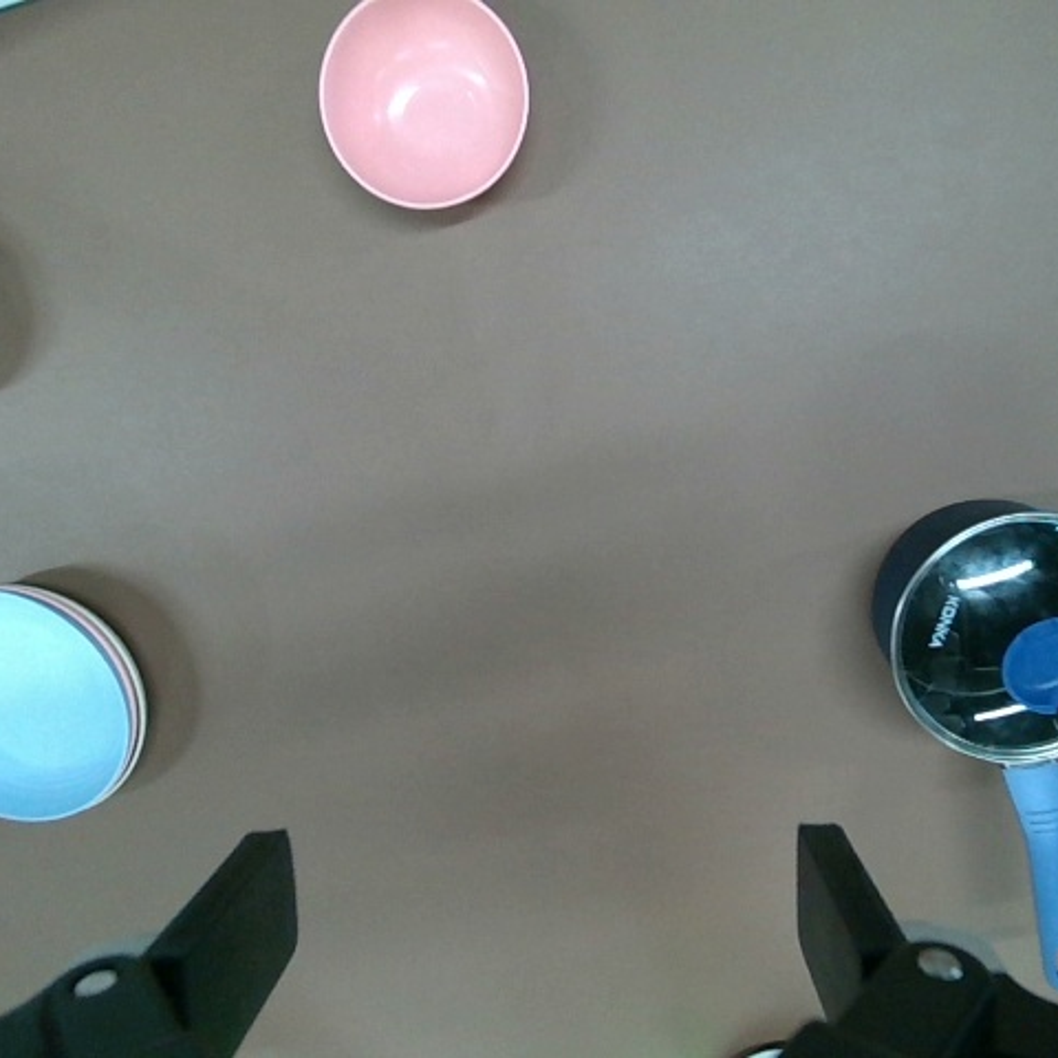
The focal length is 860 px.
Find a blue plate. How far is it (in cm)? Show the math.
Pixel: (12, 710)
Endpoints: (12, 594), (12, 818)
Apparent size = 818 - 594 = 224 px
Physical size: about 18.8 cm
Depth = focal length * physical size / apparent size = 860 * 18.8 / 224 = 72.2 cm
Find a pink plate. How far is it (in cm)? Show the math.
Pixel: (424, 87)
Endpoints: (320, 104), (527, 104)
Apparent size = 527 - 320 = 207 px
Physical size: about 13.7 cm
Depth = focal length * physical size / apparent size = 860 * 13.7 / 207 = 56.9 cm
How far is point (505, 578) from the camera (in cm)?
65.8
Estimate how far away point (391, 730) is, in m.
0.691
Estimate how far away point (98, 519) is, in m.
0.675
